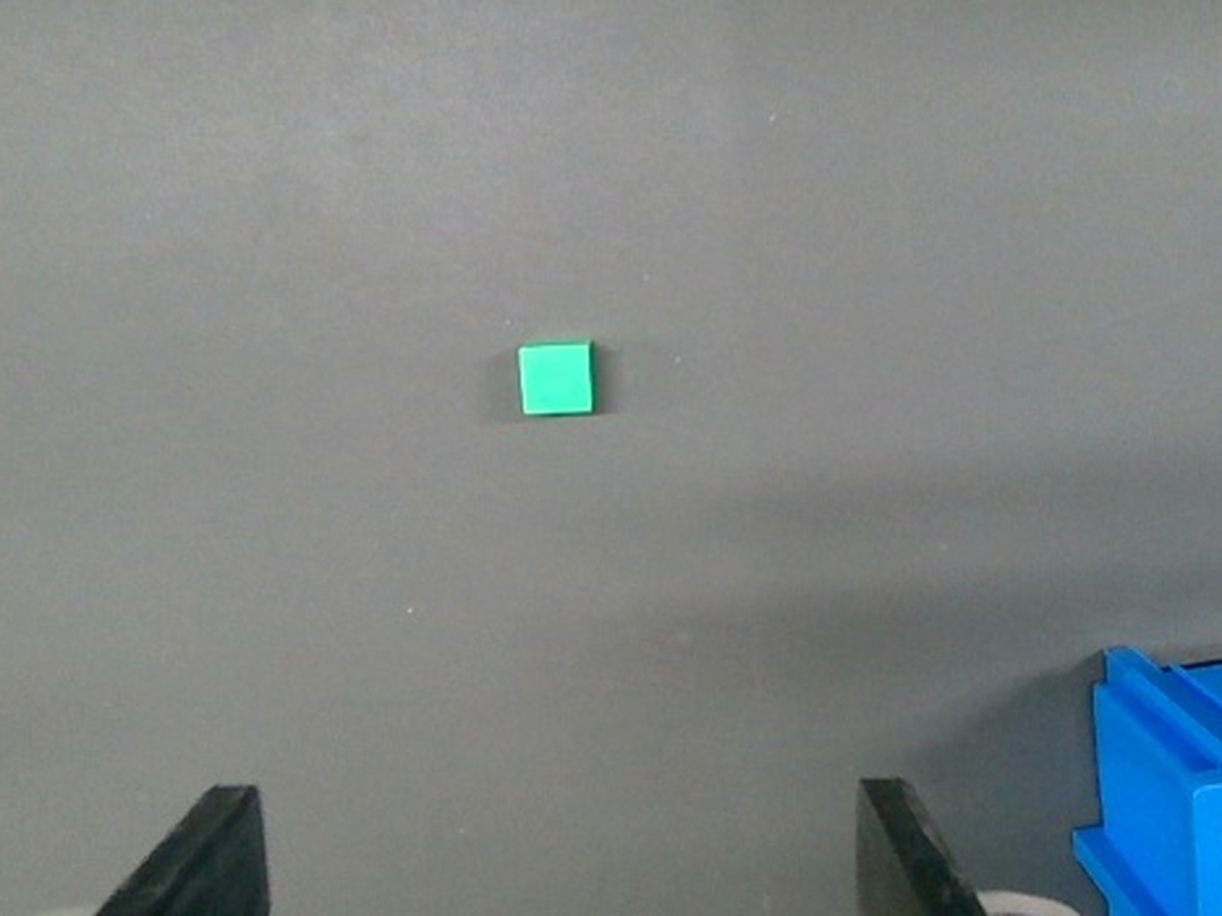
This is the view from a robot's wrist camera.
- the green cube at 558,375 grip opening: 38 millimetres
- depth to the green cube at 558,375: 551 millimetres
